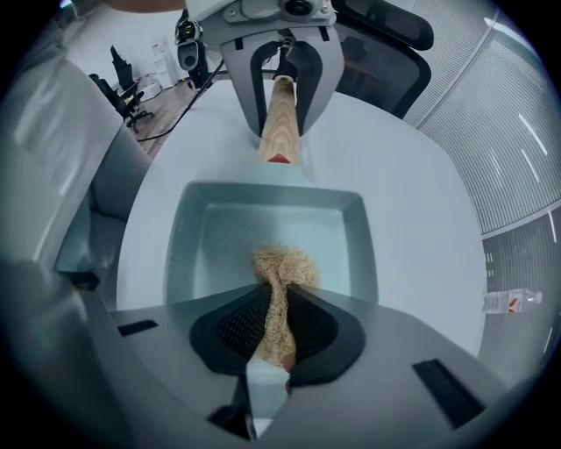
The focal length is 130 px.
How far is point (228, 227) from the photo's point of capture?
123 millimetres

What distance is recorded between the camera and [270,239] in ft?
0.41

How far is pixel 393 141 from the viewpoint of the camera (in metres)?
0.21

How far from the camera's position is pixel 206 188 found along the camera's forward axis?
10.6 centimetres

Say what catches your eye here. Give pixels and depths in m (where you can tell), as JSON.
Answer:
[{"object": "office chair", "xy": [386, 26]}, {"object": "scrubber", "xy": [283, 268], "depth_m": 0.112}]

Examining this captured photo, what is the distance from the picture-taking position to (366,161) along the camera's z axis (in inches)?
6.94

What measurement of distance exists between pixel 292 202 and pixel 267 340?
0.411 feet

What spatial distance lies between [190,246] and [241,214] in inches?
2.23

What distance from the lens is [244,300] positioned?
0.07m

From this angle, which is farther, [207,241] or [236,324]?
[207,241]

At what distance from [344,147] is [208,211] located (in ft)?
0.69

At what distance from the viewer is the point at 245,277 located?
0.361 ft

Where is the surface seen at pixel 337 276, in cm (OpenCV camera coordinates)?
(5.3, 5.3, 11.7)

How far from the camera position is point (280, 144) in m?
0.11

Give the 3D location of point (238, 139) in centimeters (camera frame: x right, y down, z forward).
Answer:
(-6.2, -11.5, 16.4)

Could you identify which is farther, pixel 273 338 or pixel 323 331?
pixel 273 338

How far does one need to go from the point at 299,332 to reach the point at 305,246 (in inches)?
2.87

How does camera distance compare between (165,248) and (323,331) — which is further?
(165,248)
